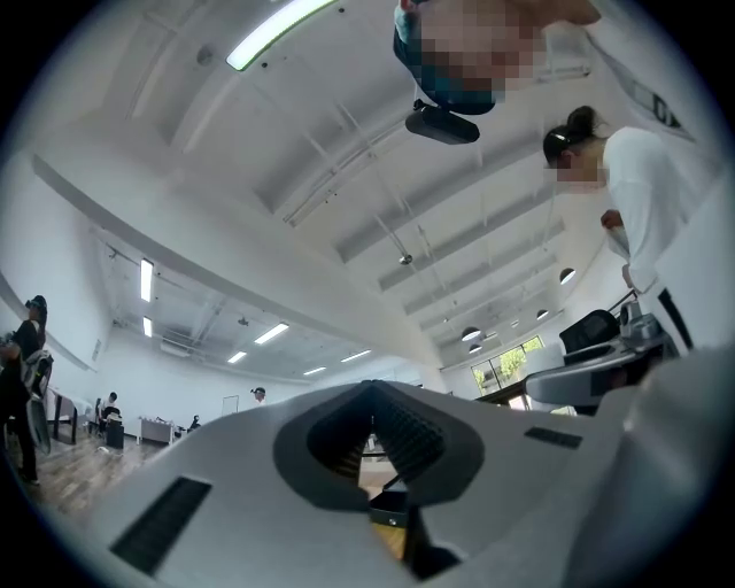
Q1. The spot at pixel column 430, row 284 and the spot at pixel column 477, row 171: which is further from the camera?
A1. The spot at pixel column 430, row 284

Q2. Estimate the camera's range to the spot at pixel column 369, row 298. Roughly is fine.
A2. 3.4 m

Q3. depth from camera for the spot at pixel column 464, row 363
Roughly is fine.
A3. 6.0 m

